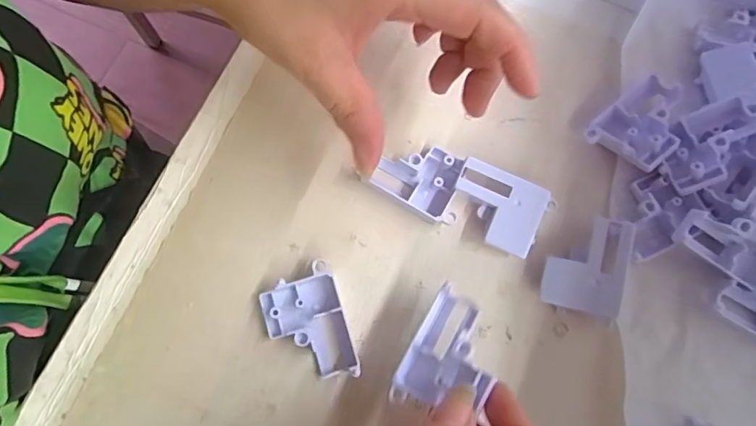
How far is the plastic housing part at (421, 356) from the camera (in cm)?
20.6
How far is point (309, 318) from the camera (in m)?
0.221
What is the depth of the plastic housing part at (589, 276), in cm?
23.5
